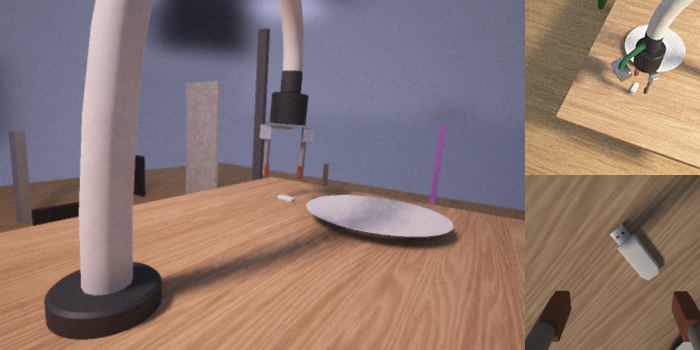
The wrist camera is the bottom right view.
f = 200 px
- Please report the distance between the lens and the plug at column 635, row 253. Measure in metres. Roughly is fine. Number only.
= 0.15
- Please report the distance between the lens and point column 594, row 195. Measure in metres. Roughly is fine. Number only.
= 0.15
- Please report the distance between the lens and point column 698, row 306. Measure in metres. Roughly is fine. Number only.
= 0.18
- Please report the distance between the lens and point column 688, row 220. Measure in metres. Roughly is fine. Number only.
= 0.15
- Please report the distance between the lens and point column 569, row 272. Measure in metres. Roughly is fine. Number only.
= 0.17
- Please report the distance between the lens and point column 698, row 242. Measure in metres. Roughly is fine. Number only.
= 0.15
